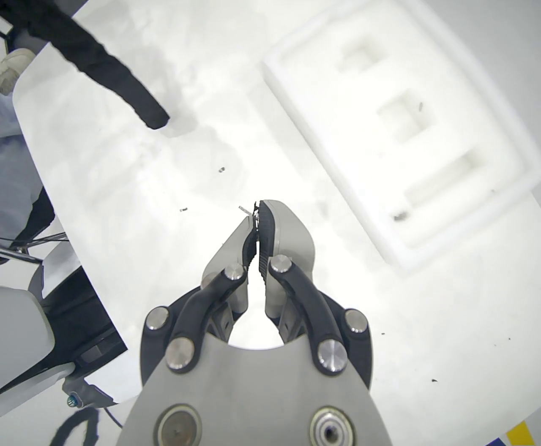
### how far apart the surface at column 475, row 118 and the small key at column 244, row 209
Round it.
I'd say 30 centimetres.

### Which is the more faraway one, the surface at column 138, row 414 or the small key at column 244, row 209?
The small key at column 244, row 209 is the farther one.

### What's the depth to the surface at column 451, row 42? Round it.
The depth is 20 centimetres.

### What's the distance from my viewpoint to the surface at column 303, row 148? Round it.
I'd estimate 27 centimetres.

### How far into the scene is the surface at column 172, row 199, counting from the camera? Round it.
That's 30 centimetres.

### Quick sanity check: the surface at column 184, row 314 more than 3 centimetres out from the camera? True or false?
True.

